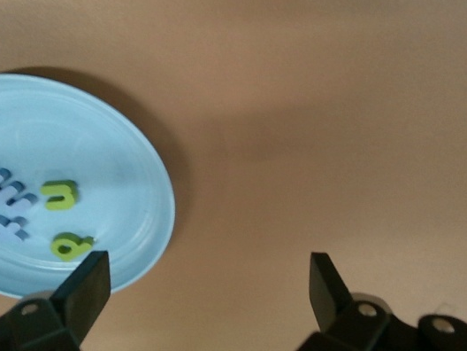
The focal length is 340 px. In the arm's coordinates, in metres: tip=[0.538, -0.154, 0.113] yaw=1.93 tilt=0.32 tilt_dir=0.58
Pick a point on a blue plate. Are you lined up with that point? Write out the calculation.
Blue plate: at (54, 178)
Spot straight below the gripper: (206, 159)
Gap right in the image ≈ -0.121 m
Gap up in the image ≈ -0.008 m
Image right, in the arm's axes = (cos(yaw), sin(yaw)) = (cos(1.93), sin(1.93)) = (-0.352, 0.936)
Image up, in the arm's axes = (-sin(yaw), cos(yaw)) = (-0.936, -0.352)
Move = gap right * image right + gap up * image up = -0.121 * (-0.352, 0.936) + (-0.008) * (-0.936, -0.352) = (0.050, -0.110) m
New position = tip + move = (0.538, -0.154) + (0.050, -0.110) = (0.588, -0.264) m
Distance to move = sqrt(0.050^2 + (-0.110)^2) = 0.121 m
Lined up (within 0.02 m)? 0.121 >= 0.02, so no
